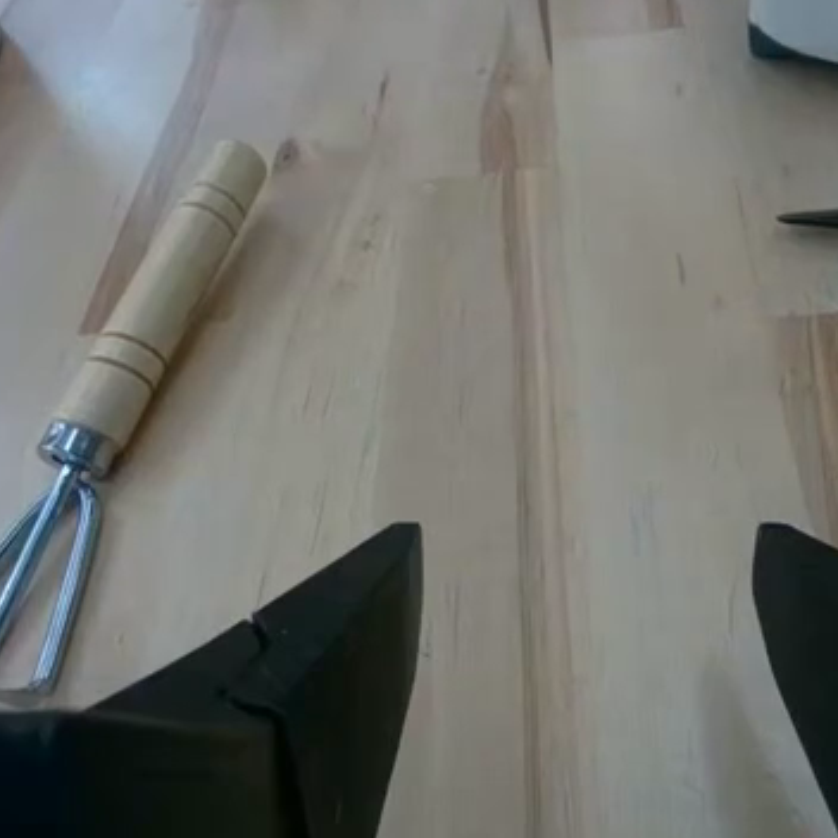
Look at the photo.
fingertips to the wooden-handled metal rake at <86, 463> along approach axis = 61 millimetres
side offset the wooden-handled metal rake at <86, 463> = Left: 107 millimetres
